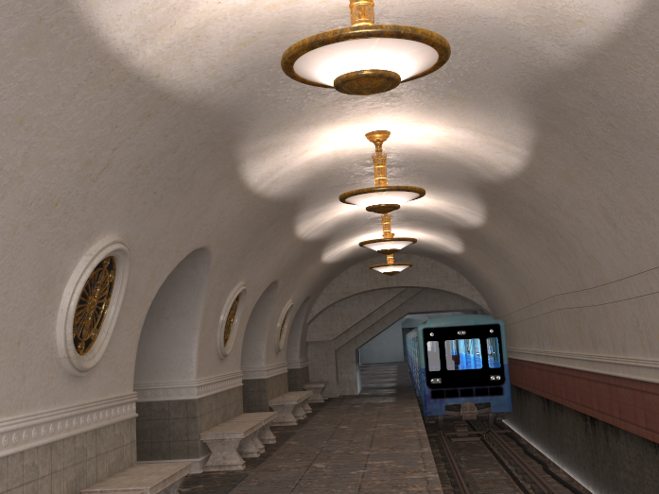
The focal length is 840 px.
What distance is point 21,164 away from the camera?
5.22 m

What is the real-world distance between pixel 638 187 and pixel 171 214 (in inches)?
175

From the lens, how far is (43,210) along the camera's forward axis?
5.82 meters

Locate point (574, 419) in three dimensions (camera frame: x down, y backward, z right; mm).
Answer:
(2973, -14690, 4219)

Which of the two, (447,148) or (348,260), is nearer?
(447,148)

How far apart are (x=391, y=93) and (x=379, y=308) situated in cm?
1768

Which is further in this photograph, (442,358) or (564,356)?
(442,358)

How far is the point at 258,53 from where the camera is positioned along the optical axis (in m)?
6.42

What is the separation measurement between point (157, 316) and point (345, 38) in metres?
7.72

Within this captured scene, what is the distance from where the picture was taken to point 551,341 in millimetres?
15539

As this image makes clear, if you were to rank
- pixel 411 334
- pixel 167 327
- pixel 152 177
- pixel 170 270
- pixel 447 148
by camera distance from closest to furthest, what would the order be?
pixel 152 177 → pixel 170 270 → pixel 447 148 → pixel 167 327 → pixel 411 334

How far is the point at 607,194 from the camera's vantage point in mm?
8478

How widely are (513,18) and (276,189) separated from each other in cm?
534

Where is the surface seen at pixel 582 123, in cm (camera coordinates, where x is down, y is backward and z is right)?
(-109, -737, 223)

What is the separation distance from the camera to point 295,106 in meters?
8.02

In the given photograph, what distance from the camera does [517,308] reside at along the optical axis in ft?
60.9

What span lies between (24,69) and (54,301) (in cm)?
247

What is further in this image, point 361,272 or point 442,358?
point 361,272

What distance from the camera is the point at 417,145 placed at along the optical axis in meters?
10.4

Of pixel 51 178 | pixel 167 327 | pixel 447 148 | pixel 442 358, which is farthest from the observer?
pixel 442 358

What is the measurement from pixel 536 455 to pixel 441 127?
11062 mm

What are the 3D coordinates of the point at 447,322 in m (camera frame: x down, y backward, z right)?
(1.88, -21.09, 2.95)

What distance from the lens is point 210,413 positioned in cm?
1222
